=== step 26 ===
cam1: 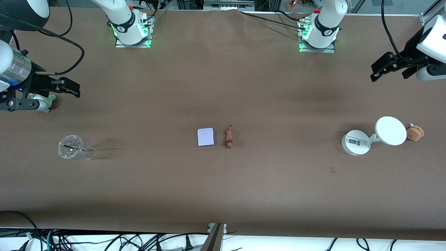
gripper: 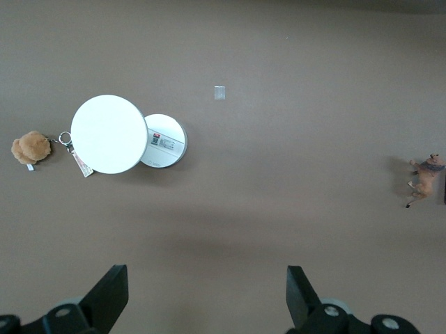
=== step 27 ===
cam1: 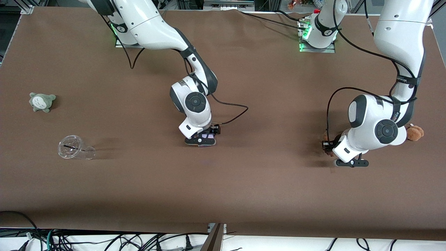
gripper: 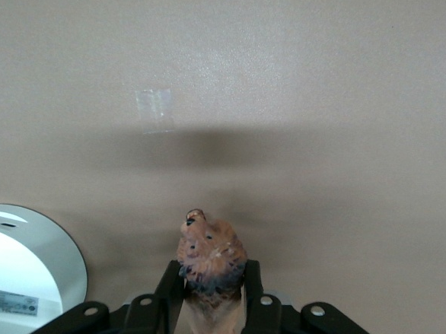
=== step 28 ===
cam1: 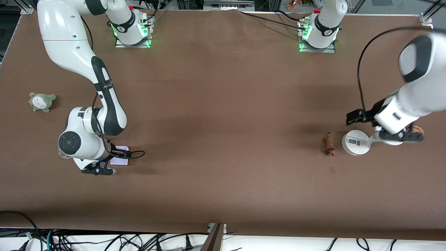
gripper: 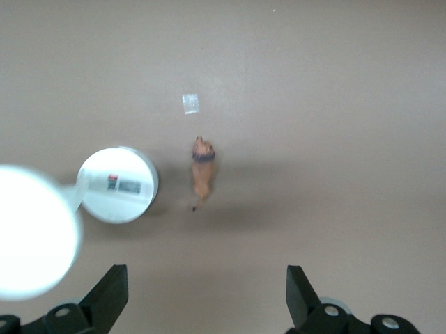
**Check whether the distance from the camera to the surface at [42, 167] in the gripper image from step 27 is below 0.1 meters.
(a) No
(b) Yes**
a

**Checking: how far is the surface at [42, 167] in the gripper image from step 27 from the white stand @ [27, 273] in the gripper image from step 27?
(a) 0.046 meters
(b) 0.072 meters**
b

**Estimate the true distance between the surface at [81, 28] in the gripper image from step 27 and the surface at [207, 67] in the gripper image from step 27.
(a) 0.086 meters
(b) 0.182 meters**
a

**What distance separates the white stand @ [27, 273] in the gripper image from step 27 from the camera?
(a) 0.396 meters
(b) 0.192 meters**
b

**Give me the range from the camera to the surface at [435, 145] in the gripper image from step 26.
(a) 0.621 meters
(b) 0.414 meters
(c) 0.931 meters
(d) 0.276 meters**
a

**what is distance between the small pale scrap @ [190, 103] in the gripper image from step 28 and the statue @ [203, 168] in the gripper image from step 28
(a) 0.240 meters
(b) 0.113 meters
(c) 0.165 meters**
b

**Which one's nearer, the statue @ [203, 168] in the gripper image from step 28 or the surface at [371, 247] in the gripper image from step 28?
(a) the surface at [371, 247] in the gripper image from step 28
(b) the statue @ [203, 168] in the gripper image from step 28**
b

